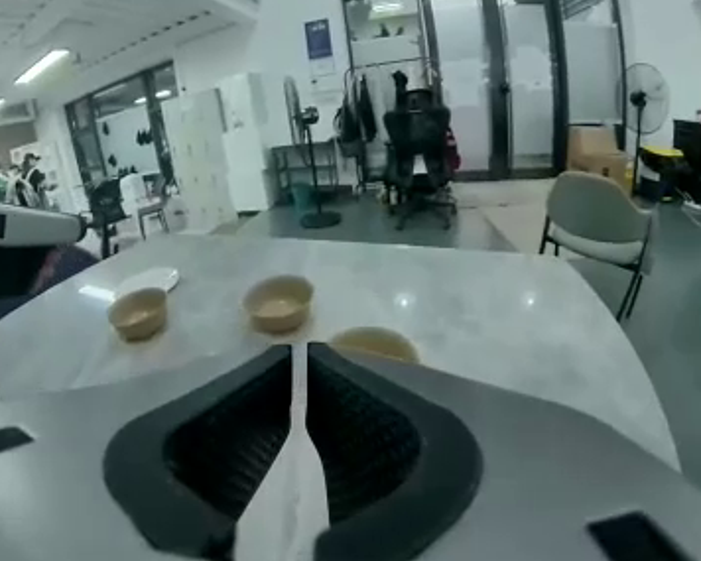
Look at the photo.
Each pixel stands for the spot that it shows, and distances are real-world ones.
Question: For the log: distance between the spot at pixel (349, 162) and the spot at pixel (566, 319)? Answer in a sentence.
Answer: The straight-line distance between the spot at pixel (349, 162) and the spot at pixel (566, 319) is 331.9 centimeters.

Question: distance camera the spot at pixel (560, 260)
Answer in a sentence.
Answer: In this image, the depth of the spot at pixel (560, 260) is roughly 56.7 centimeters.

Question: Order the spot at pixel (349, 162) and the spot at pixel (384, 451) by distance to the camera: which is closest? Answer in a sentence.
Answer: Between the spot at pixel (349, 162) and the spot at pixel (384, 451), the one that comes first in depth is the spot at pixel (384, 451).

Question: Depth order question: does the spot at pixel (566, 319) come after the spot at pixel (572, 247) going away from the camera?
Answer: no

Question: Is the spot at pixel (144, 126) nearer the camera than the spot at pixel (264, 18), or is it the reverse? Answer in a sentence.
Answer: In the depth comparison of the spot at pixel (144, 126) and the spot at pixel (264, 18), the closer one is the spot at pixel (264, 18).

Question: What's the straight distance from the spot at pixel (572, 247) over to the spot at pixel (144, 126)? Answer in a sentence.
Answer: Going straight from the spot at pixel (572, 247) to the spot at pixel (144, 126) covers 547.7 centimeters.

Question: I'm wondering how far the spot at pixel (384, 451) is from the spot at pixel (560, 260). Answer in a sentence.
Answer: The spot at pixel (560, 260) and the spot at pixel (384, 451) sit about 64.1 centimeters from each other.

